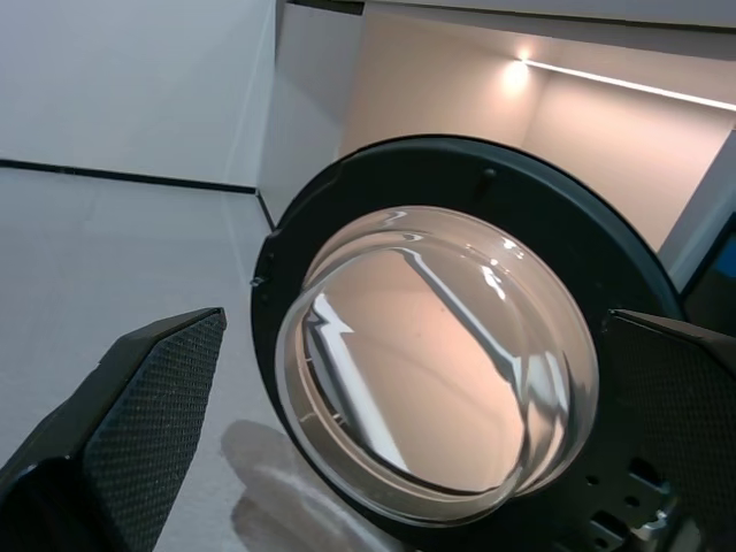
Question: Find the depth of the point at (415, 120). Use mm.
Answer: around 1035 mm

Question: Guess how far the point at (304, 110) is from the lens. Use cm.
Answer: around 126.0 cm

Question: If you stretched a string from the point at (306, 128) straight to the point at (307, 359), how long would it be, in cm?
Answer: around 94.6 cm

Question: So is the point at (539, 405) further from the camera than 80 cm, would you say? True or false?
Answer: false

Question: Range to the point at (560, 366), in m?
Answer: around 0.347 m

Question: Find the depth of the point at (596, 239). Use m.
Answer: around 0.322 m

